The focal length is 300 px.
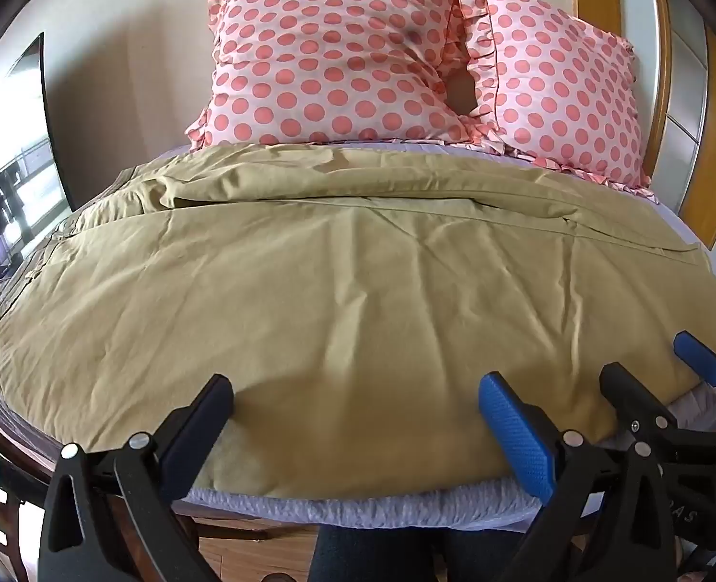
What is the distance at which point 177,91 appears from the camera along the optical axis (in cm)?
45.6

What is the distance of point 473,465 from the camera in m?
0.087

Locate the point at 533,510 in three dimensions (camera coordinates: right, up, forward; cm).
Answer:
(6.5, -8.1, 7.1)

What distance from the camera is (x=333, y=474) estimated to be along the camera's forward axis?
8.6 centimetres

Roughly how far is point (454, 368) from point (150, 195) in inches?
11.46

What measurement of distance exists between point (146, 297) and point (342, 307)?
0.122 metres

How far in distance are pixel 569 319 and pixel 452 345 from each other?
0.079 meters

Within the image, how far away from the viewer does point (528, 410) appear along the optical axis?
77 millimetres

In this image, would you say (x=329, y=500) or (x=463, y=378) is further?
(x=463, y=378)

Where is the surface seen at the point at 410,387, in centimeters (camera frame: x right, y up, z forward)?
(2.1, -3.9, 11.3)

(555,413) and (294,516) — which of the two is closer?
(294,516)

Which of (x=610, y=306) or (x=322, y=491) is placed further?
(x=610, y=306)

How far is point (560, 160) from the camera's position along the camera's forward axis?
1.213 ft

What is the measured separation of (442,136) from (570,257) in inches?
11.86

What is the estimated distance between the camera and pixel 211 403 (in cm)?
8.7

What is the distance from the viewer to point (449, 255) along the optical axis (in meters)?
0.180

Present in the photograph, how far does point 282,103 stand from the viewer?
346 millimetres
